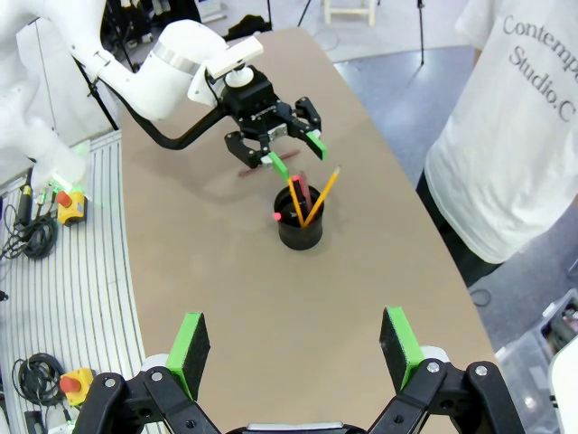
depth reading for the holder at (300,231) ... 0.535 meters.
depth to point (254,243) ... 0.616 meters.
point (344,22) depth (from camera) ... 2.445 meters.
